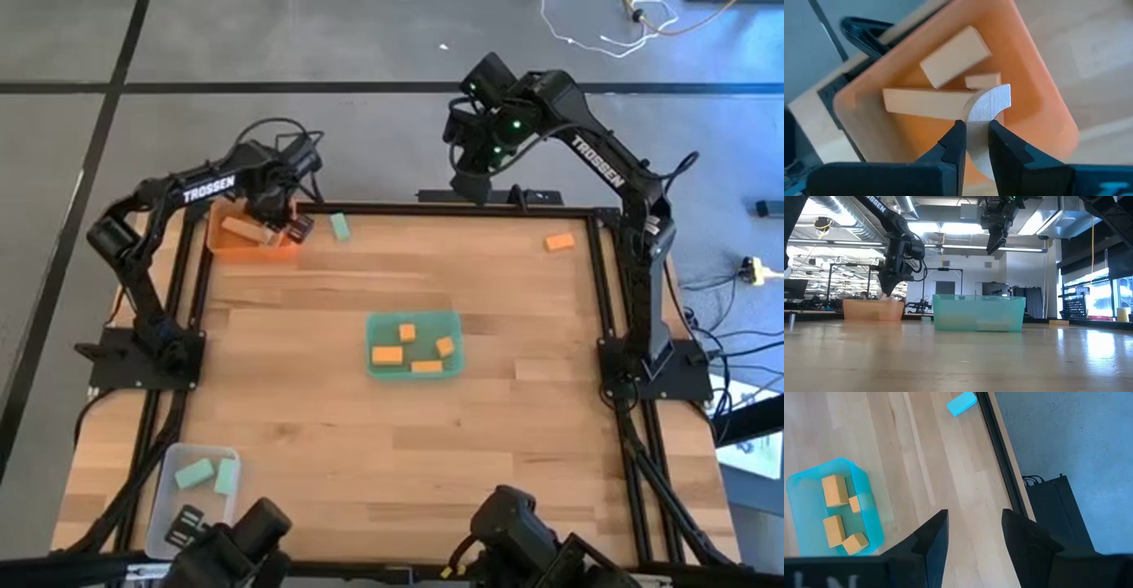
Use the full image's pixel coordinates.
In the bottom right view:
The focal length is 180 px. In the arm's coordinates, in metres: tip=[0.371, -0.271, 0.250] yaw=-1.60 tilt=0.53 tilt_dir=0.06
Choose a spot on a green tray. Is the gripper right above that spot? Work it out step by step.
Green tray: at (795, 485)
Spot straight below the gripper: (969, 519)
Gap right in the picture ~ -0.330 m
Gap up in the picture ~ 0.062 m
Picture right, in the arm's axes = (cos(yaw), sin(yaw)) = (cos(-1.60), sin(-1.60)) = (-0.029, -1.000)
Picture up, in the arm's axes = (-sin(yaw), cos(yaw)) = (1.000, -0.029)
Move = gap right * picture right + gap up * picture up = -0.330 * (-0.029, -1.000) + 0.062 * (1.000, -0.029) = (0.072, 0.328) m
New position = tip + move = (0.371, -0.271) + (0.072, 0.328) = (0.443, 0.057) m
Distance to move = sqrt(0.072**2 + 0.328**2) = 0.336 m
Lined up (within 0.02 m)? 0.336 >= 0.02, so no
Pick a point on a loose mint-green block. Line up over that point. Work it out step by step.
Loose mint-green block: at (962, 403)
Spot straight below the gripper: (969, 519)
Gap right in the picture ~ -0.012 m
Gap up in the picture ~ 0.246 m
Picture right, in the arm's axes = (cos(yaw), sin(yaw)) = (cos(-1.60), sin(-1.60)) = (-0.029, -1.000)
Picture up, in the arm's axes = (-sin(yaw), cos(yaw)) = (1.000, -0.029)
Move = gap right * picture right + gap up * picture up = -0.012 * (-0.029, -1.000) + 0.246 * (1.000, -0.029) = (0.246, 0.005) m
New position = tip + move = (0.371, -0.271) + (0.246, 0.005) = (0.617, -0.266) m
Distance to move = sqrt(0.246**2 + 0.005**2) = 0.246 m
Already lined up (within 0.02 m)? 0.246 >= 0.02, so no
